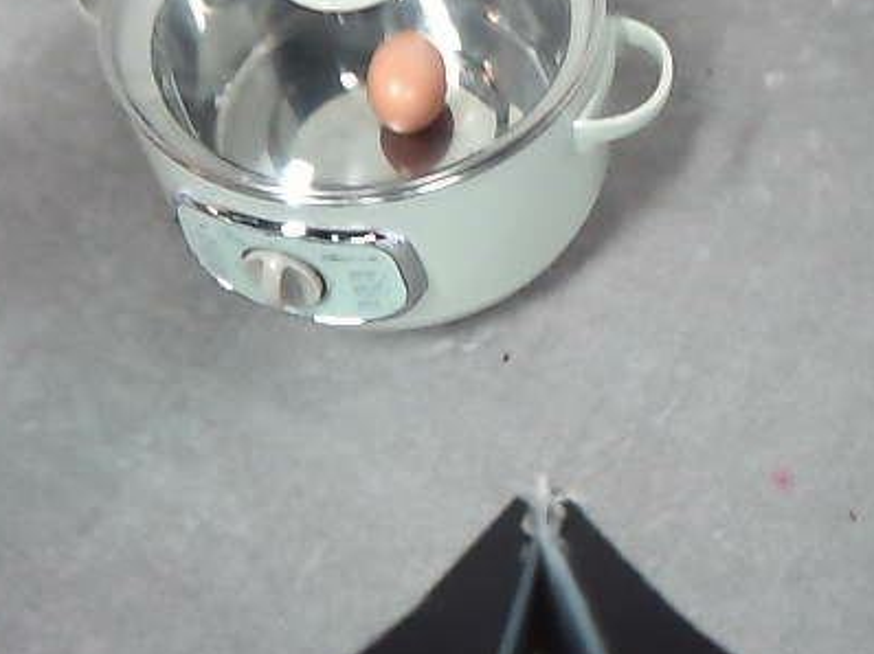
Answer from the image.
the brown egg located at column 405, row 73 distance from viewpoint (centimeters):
52.0
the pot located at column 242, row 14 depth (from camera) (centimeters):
52.9
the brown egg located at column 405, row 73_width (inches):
1.6
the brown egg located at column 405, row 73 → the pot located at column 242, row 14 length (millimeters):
94
